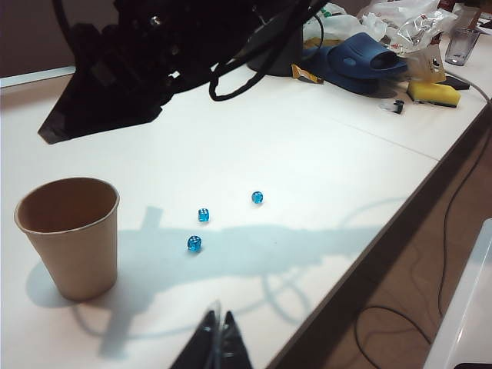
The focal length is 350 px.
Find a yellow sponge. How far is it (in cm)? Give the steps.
Location: (435, 92)
Edges: (432, 103), (435, 84)
Size in pixels = sqrt((435 - 432)^2 + (103 - 84)^2) = 19 px
Real size ≈ 4.6 cm
Distance = focal length * real size / size in pixels = 350 * 4.6 / 19 = 84.7 cm
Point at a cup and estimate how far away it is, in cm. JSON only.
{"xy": [69, 234], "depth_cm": 25.8}
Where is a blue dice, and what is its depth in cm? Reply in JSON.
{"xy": [204, 216], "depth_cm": 41.8}
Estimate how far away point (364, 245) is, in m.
0.418
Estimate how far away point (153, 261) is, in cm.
36.3
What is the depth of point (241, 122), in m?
0.660
